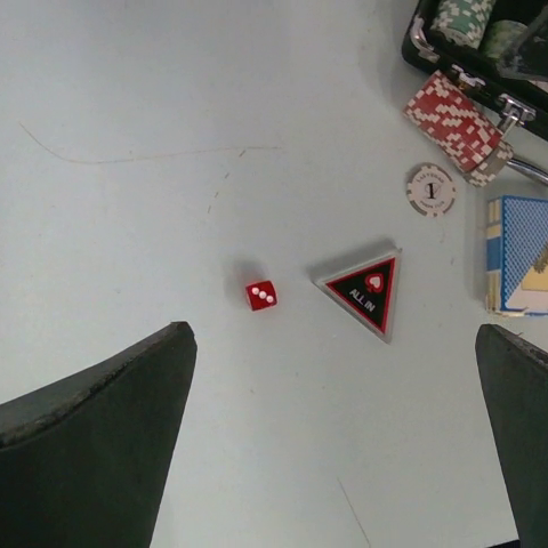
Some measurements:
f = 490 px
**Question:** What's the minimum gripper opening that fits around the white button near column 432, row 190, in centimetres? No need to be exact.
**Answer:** 4 centimetres

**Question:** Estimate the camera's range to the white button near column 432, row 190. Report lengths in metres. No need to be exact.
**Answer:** 0.38 metres

